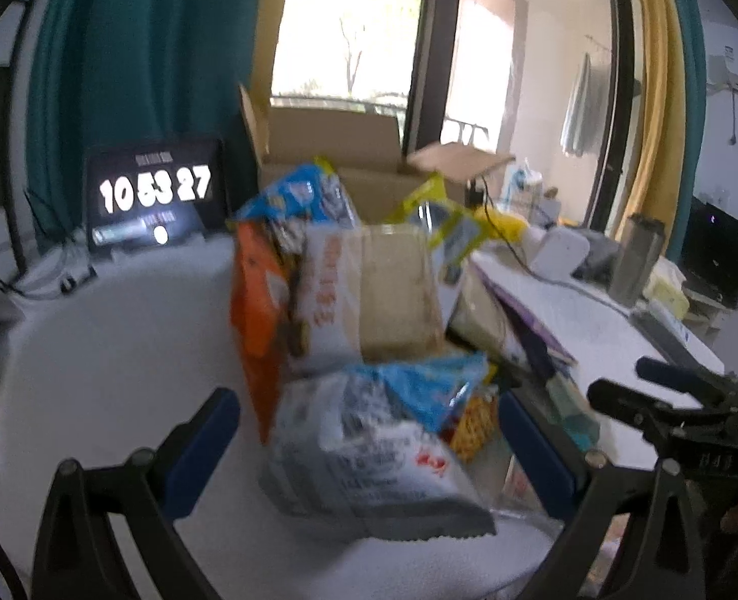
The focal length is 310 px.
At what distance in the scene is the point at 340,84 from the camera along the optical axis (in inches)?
59.79

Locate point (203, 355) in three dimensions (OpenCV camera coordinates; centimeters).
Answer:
(-14.1, 4.7, 23.5)

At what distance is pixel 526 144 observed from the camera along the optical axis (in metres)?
2.002

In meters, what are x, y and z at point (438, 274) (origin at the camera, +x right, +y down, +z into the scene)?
(0.052, -0.019, 0.228)

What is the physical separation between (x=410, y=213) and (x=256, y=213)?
0.429 feet

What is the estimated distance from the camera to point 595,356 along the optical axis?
297 millimetres

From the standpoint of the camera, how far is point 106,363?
0.644 feet

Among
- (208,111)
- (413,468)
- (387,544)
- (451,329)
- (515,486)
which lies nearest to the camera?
(413,468)

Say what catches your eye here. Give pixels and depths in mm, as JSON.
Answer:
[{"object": "bread pack", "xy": [368, 296], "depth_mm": 188}, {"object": "open cardboard box", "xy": [333, 144], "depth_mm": 542}, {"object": "orange pack", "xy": [257, 312], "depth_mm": 152}, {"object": "tablet clock", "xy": [158, 195], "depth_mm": 377}, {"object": "grey-and-blue bag", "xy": [368, 449], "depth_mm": 92}]

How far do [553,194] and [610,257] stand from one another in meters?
0.194

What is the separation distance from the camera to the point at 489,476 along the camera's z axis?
17.0cm

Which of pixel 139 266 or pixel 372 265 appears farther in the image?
pixel 139 266

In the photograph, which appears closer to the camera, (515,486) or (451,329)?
(515,486)

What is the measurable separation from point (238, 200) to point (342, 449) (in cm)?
52.8

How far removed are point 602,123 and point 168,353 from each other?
2138mm

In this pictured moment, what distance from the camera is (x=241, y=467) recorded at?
0.522ft

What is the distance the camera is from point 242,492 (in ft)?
0.473

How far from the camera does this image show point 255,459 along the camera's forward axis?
0.545 ft
